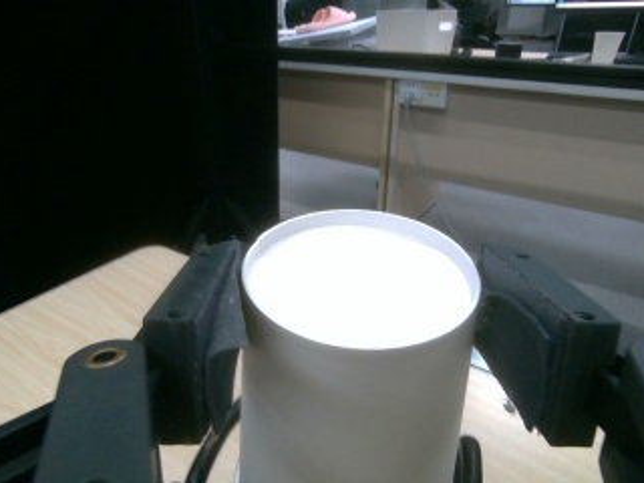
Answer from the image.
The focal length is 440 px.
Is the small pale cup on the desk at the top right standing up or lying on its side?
It is standing upright.
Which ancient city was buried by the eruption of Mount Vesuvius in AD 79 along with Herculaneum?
Pompeii
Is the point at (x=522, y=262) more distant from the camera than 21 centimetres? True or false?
False
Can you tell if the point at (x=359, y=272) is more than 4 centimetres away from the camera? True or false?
True
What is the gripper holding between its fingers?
a white cup-like cylinder
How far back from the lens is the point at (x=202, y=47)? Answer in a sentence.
That's 116.4 centimetres.
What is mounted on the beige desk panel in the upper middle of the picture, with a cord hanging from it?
a power outlet
